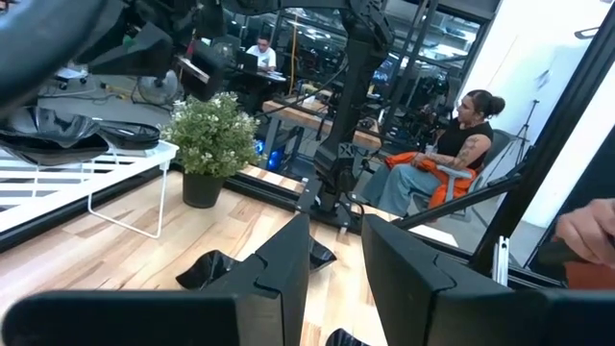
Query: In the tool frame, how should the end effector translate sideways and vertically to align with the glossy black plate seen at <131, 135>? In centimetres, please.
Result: 23.3 centimeters left, 2.9 centimeters down.
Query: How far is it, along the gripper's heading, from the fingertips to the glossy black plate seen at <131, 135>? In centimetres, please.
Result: 28.1 centimeters.
